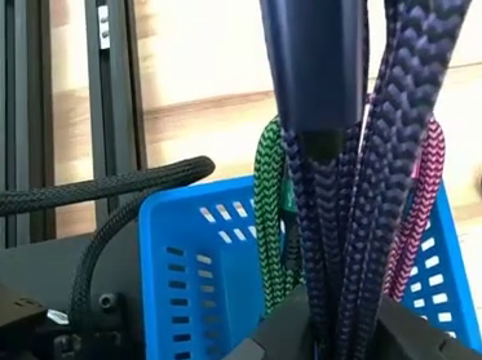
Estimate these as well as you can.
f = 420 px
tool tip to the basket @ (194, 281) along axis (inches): 3.1
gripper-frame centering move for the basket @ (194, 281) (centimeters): 5.9 left, 3.2 down
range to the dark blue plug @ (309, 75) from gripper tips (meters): 0.068
